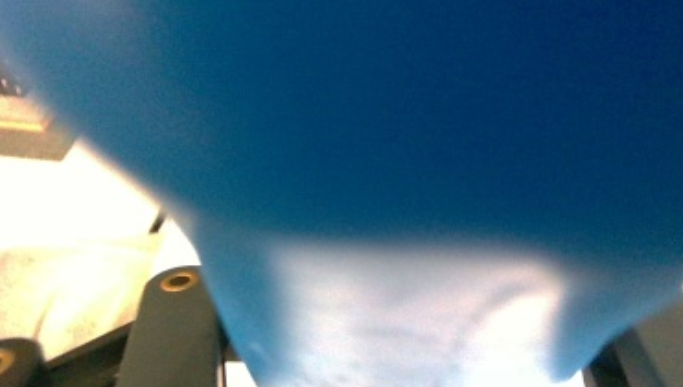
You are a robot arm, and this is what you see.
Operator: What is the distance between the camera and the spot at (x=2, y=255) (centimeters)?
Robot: about 35.7 cm
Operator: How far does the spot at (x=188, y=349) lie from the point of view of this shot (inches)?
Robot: about 2.8 in
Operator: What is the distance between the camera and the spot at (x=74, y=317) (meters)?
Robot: about 0.337 m
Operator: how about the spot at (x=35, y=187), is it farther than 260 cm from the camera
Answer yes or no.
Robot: no
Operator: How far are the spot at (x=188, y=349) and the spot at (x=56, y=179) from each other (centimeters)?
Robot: about 129.6 cm
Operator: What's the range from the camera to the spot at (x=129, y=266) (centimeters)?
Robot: about 37.2 cm
